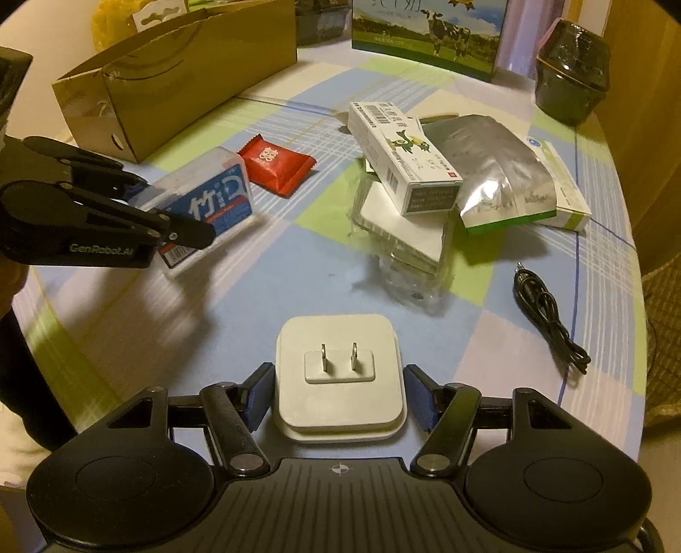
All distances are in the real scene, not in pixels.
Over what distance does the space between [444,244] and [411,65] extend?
445mm

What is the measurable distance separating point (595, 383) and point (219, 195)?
0.923 ft

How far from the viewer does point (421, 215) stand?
19.1cm

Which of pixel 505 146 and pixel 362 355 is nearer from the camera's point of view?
pixel 362 355

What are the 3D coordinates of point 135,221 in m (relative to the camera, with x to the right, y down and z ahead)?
(-0.097, -0.035, 0.126)

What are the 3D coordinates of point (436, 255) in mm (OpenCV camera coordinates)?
(56, -23, 179)

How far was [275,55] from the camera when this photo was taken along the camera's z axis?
381mm

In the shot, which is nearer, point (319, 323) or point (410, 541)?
point (410, 541)

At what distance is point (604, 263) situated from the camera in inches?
8.54

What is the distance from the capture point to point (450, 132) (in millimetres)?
230

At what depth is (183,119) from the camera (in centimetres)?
30.9

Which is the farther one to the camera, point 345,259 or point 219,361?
point 345,259

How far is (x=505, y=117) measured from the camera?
0.346 m

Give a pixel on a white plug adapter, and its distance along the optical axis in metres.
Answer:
(339,374), 0.122 metres

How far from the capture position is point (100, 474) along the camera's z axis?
0.042 metres

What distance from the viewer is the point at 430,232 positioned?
18.7 centimetres

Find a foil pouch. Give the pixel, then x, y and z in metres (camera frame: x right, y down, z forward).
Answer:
(498, 175), at (0.110, -0.083, 0.191)

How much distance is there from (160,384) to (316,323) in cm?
10.7

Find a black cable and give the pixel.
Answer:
(549,315)

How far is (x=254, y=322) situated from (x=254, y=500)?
14.6 centimetres
